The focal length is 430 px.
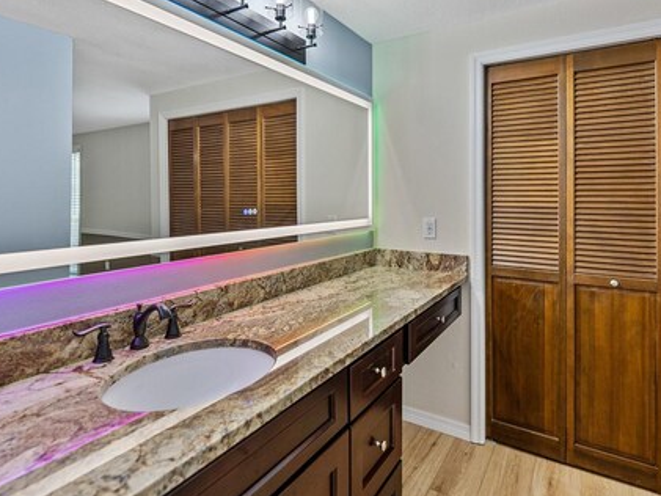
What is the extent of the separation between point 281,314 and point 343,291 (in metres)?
0.44

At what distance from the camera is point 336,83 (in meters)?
2.15

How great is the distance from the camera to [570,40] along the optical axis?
197 cm

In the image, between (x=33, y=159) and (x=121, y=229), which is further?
(x=121, y=229)

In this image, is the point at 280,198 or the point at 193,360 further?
the point at 280,198

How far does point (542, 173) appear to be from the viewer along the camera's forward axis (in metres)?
2.13

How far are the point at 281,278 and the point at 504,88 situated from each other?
1511 millimetres

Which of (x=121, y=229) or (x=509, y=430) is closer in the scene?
(x=121, y=229)

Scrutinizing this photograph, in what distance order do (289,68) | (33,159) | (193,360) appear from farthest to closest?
(289,68)
(193,360)
(33,159)

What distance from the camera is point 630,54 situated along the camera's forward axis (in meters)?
1.90

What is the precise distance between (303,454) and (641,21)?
2.21 meters

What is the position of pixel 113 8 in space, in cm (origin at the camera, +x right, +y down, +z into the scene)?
(-61, -67, 116)

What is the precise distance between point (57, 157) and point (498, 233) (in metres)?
1.99

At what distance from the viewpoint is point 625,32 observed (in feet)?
6.10

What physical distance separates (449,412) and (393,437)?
106 centimetres

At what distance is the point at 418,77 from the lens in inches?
94.0

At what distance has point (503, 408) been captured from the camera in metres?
2.33

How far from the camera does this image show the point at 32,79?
3.37ft

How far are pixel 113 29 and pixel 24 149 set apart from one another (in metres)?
0.43

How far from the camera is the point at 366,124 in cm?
251

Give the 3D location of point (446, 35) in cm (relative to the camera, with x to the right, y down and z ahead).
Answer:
(63, -116, 227)

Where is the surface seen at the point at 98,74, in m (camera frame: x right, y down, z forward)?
(-0.66, -0.50, 1.19)

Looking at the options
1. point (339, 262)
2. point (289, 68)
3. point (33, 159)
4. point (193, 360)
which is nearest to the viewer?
point (33, 159)
